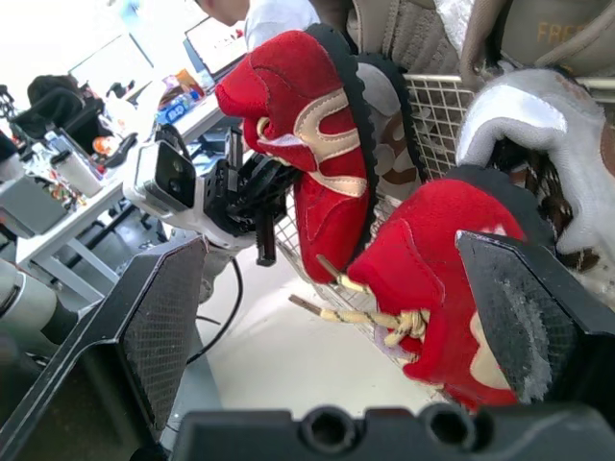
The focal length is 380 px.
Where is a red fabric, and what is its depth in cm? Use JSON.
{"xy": [413, 271], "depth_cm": 13.4}
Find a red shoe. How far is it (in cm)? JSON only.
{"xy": [295, 90], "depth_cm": 18.2}
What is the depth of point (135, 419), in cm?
6.6
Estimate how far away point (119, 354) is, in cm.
6.1
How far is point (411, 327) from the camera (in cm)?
14.6
